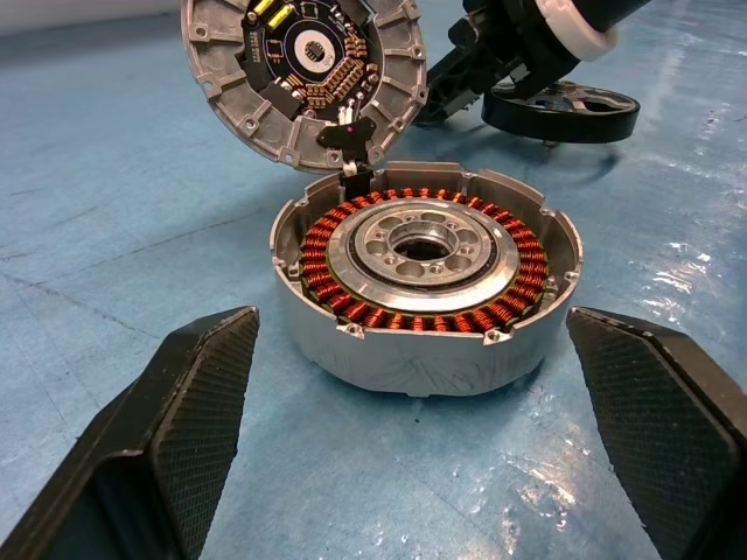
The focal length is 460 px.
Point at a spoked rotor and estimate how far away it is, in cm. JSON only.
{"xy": [560, 112], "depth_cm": 23.6}
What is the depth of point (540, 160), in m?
0.25
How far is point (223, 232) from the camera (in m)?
0.20
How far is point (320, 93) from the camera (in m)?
0.17
